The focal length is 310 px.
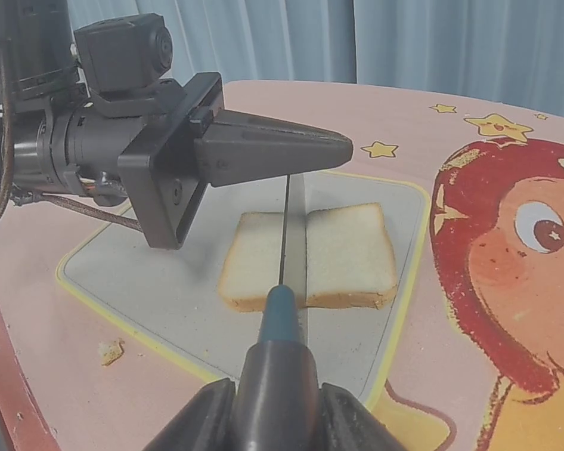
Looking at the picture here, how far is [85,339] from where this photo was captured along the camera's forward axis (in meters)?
0.171

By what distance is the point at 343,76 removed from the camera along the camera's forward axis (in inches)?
38.92

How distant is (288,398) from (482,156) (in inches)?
11.95

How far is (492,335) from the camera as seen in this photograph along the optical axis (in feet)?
0.450

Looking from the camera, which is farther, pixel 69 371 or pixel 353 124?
pixel 353 124

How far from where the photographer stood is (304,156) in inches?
5.83

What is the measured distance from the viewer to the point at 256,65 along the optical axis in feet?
3.905

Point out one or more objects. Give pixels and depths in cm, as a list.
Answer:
- pale cutting board (147, 283): 20.0 cm
- crumb (112, 353): 16.1 cm

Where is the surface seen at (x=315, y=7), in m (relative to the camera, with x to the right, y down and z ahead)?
(0.111, -0.711, 0.885)

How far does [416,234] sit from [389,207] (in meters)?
0.034

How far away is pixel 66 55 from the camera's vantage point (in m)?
0.132

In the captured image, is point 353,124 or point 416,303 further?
point 353,124

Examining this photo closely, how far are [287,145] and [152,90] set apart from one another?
0.068 metres

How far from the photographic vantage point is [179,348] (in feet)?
0.519

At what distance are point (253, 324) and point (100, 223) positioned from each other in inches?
7.89

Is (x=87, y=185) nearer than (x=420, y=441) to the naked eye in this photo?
No

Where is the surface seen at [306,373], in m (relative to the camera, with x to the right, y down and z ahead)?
(0.006, 0.038, 0.074)

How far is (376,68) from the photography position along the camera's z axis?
35.30 inches
